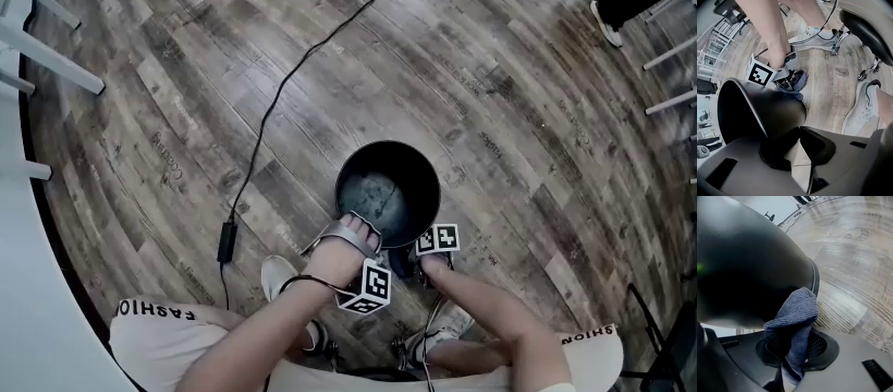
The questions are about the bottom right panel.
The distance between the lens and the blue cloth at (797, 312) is 7 centimeters.
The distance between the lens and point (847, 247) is 8 centimeters.
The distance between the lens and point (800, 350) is 7 centimeters.
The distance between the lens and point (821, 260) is 12 centimeters.
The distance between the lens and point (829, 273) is 10 centimeters.
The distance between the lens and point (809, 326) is 8 centimeters.
